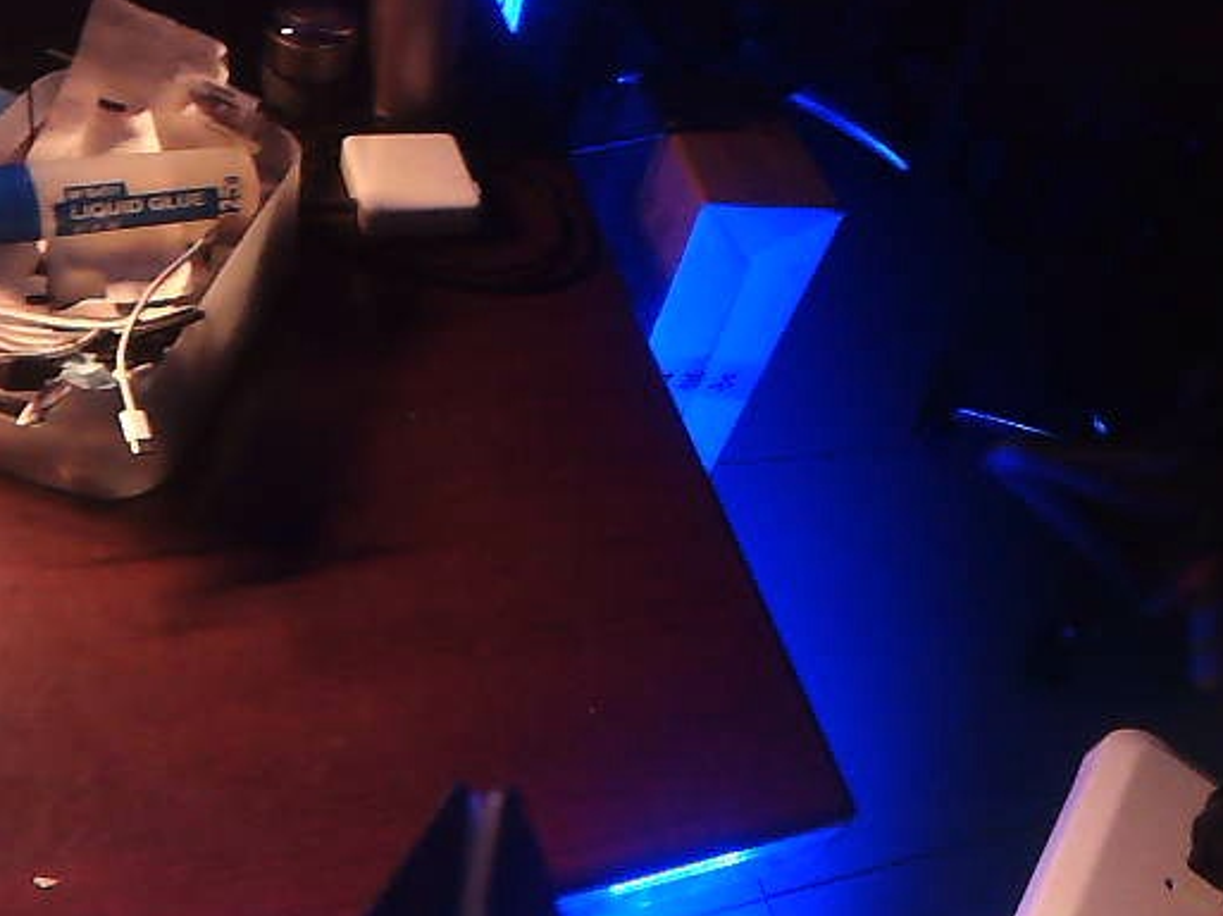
Q: How wide should I open the fingers to get around the white power adapter near (411, 184)?
A: Approx. 8.4cm.
Q: Guess how far the white power adapter near (411, 184) is from the lens.
A: Approx. 70.9cm.
